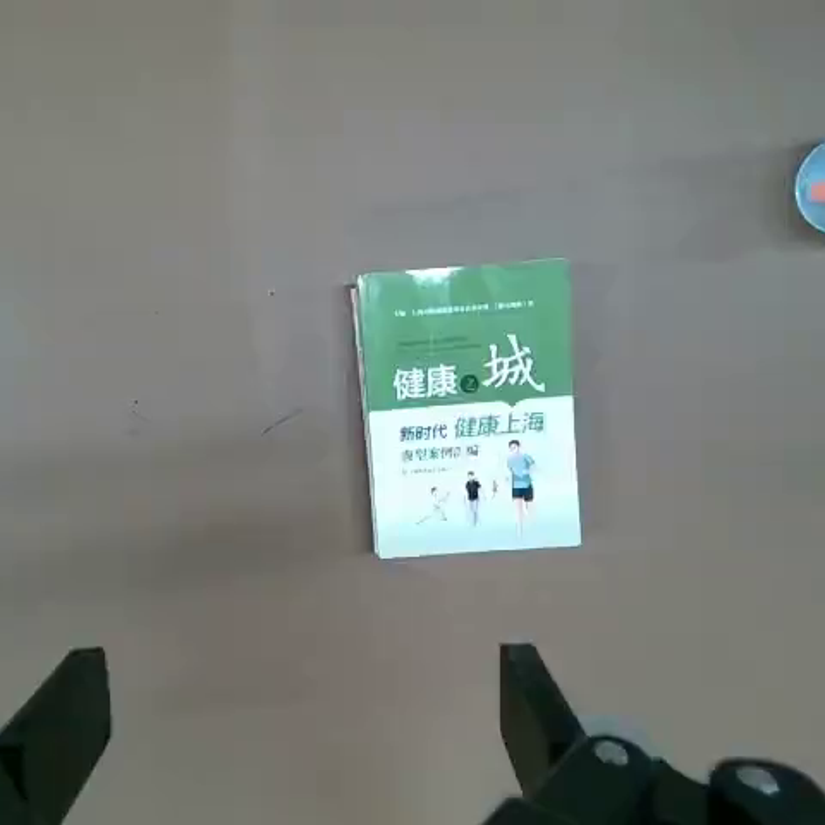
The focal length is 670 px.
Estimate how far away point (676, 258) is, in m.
0.586
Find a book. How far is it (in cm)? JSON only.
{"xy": [464, 348], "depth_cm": 55.0}
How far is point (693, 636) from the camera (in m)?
0.619
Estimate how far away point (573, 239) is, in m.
0.583
